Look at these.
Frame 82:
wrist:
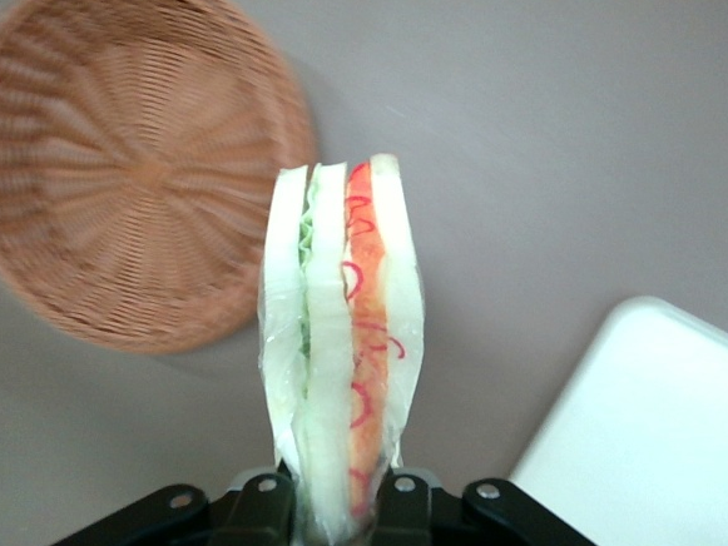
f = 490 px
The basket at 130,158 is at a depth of 425 millimeters.
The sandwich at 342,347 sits 149 millimeters from the camera.
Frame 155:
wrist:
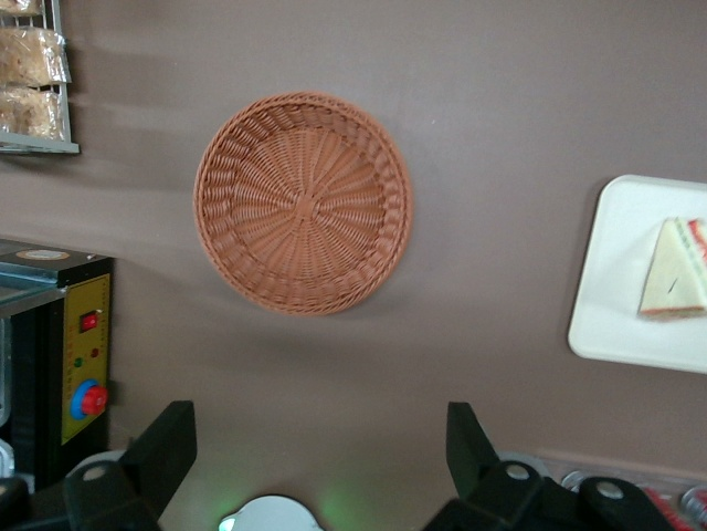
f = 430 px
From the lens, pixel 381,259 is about 591 millimeters away.
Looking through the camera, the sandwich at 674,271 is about 568 millimeters away.
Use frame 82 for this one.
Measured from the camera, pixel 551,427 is 426 millimeters away.
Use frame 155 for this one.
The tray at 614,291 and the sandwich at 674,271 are 77 millimeters apart.
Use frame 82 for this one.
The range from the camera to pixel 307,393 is 140 millimeters.
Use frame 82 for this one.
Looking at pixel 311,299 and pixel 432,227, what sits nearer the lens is pixel 311,299.
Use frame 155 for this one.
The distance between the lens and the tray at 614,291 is 620 millimeters.
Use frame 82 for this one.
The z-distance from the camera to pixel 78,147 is 430 millimeters.
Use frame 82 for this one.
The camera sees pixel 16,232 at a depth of 423 millimeters.
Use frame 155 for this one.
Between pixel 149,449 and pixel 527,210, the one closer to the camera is pixel 149,449.
